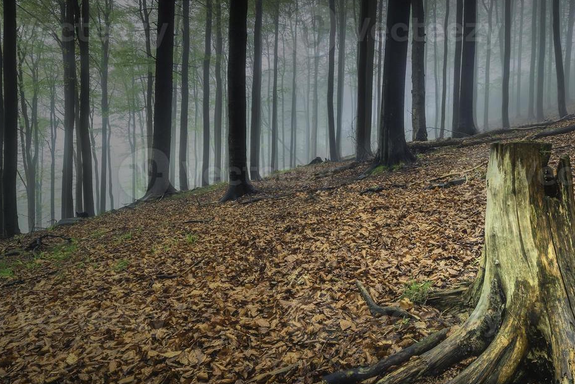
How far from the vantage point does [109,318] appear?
14.2 ft

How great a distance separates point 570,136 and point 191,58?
64.2ft

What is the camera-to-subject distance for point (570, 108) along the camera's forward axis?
23713 millimetres

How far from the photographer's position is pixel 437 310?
117 inches

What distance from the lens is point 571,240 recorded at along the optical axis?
2201 mm

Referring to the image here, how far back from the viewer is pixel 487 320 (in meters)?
2.34

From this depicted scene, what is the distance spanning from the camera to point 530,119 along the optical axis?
24669 millimetres

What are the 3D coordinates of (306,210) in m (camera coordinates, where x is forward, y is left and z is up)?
(7.38, -0.49, -0.40)

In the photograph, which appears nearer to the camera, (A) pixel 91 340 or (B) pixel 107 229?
(A) pixel 91 340

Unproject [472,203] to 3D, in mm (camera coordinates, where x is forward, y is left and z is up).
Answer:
(5437, -3219, -197)

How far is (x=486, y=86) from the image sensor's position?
3181cm

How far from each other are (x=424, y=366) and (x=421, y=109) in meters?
11.7

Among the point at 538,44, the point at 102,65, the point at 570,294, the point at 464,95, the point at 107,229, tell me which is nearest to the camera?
the point at 570,294

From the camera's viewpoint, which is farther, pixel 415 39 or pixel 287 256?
pixel 415 39

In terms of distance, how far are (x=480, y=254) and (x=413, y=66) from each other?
38.2 ft

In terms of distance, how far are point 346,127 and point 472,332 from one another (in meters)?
72.9

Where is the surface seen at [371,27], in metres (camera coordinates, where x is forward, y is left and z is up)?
(12.11, -3.16, 5.94)

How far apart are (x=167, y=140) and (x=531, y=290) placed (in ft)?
42.8

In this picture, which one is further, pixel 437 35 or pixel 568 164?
pixel 437 35

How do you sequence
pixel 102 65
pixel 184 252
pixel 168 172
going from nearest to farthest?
1. pixel 184 252
2. pixel 168 172
3. pixel 102 65

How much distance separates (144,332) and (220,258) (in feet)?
6.23

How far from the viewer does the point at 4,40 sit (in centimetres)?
1170

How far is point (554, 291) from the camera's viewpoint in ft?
6.86
